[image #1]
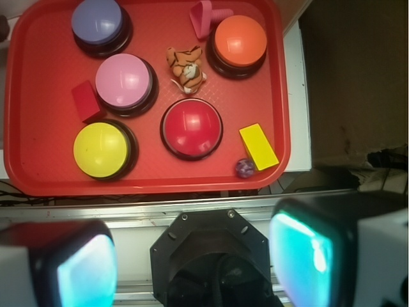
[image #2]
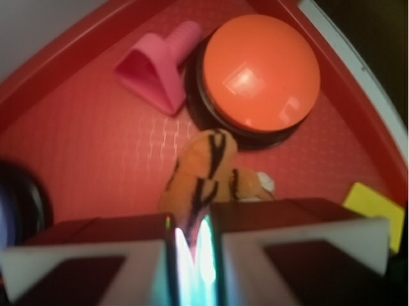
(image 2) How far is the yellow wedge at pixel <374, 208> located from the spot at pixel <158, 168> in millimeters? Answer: 171 millimetres
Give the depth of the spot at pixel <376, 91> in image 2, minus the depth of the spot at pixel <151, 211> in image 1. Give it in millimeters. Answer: -113 millimetres
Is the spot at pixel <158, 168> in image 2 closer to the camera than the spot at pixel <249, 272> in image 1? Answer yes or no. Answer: yes
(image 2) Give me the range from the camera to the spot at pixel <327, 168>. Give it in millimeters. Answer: 157 millimetres
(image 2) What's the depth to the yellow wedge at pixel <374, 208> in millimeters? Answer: 154 millimetres
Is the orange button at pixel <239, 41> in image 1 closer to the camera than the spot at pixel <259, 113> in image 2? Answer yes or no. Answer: no
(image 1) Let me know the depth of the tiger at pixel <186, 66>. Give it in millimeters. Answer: 275 millimetres
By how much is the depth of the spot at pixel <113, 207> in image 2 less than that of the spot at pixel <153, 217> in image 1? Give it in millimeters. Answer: 145 millimetres
